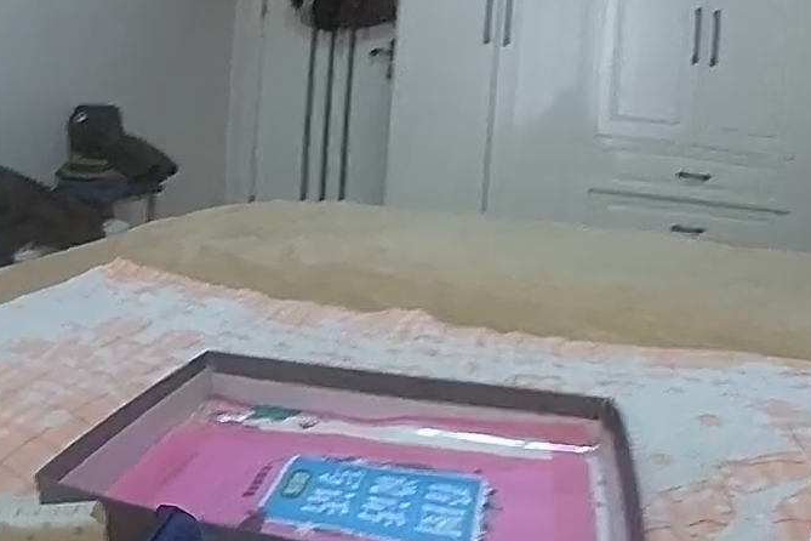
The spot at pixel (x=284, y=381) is 18 millimeters above the bed.
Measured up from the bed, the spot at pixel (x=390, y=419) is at 0 millimeters.
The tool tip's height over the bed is 139 millimeters.
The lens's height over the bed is 205 millimeters.
